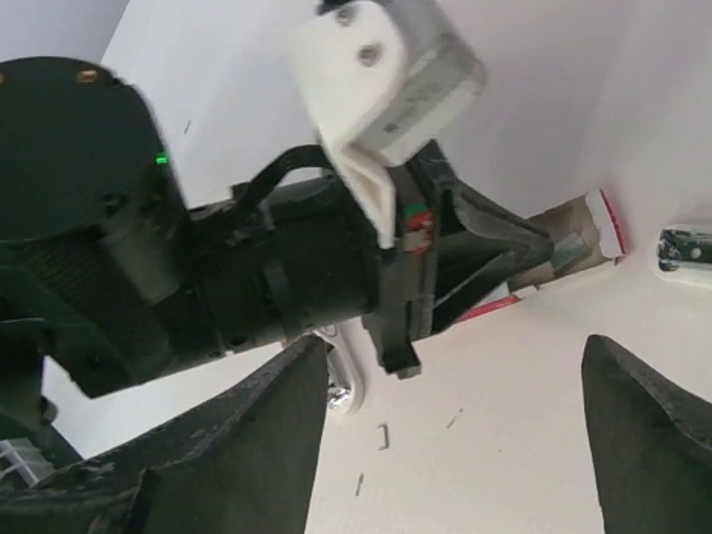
Q1. camera to the surface at <200, 505> distance pls
(Unit: centimeters) Answer in JSON.
A1. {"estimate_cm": 7.8}

Q2. Could you estimate how far the surface at <367, 238> is from the camera in centimeters? Answer in JSON.
A2. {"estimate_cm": 22.5}

Q3. When you look at this photo, can you tell me which of the two, the surface at <577, 175> or the surface at <668, 441>, is positioned farther away from the camera that took it? Answer in JSON.
A3. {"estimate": "surface at <577, 175>"}

Q4. What's the range from the camera to the surface at <545, 256> in centimeters? Answer in JSON.
A4. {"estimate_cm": 31.0}

Q5. how far apart the surface at <545, 256> and the surface at <385, 50>
(Unit: centimeters) Answer in JSON.
A5. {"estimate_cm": 16.9}

